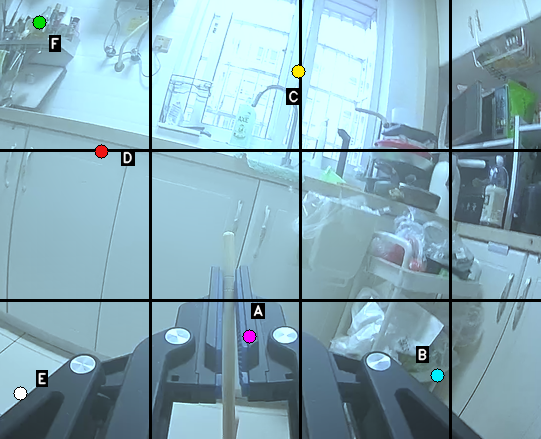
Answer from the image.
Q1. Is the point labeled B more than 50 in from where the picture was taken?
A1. No

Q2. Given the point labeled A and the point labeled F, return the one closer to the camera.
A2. The point labeled A

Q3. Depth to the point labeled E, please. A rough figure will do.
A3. 21 in

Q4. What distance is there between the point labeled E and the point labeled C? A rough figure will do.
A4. 71 in

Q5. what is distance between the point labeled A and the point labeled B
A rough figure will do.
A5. 37 in

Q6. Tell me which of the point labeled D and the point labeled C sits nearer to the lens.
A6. The point labeled D

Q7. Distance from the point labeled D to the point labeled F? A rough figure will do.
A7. 42 in

